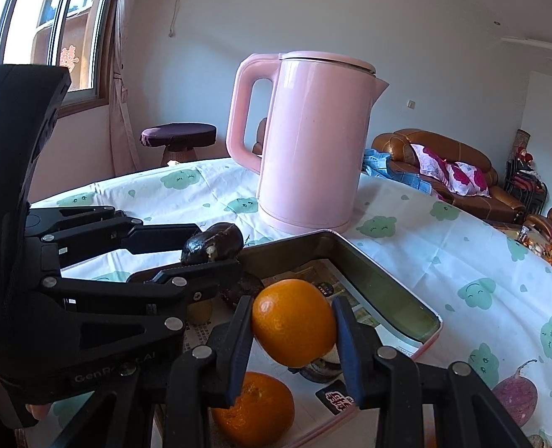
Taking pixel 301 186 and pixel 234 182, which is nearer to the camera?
pixel 301 186

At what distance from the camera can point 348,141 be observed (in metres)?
0.28

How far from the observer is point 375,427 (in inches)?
4.82

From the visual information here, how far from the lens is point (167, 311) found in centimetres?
9.6

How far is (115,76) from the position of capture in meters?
1.55

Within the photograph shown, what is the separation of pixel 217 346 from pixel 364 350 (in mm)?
51

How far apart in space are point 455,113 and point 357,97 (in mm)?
3287

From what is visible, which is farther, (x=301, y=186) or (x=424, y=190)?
(x=424, y=190)

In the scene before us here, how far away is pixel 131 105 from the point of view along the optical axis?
195.6 cm

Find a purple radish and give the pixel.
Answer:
(515, 396)

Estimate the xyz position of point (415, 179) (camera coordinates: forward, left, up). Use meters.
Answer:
(1.383, -0.844, 0.283)

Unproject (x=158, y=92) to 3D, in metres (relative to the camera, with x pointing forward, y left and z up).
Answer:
(1.958, 1.095, 1.219)

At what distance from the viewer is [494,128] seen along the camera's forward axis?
8.331ft

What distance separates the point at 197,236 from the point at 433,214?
0.34 m

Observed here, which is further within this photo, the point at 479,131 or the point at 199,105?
the point at 479,131

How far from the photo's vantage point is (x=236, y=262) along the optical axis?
146 mm

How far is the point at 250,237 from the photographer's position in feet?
1.02

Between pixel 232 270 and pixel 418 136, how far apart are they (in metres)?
2.80
